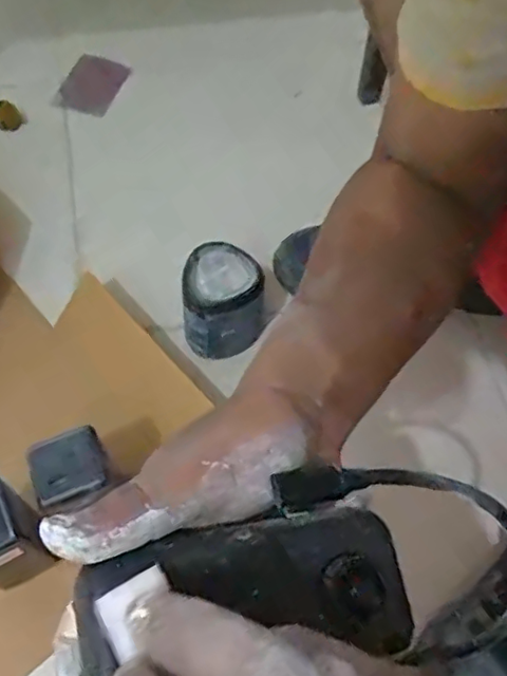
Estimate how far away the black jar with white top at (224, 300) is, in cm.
59.0
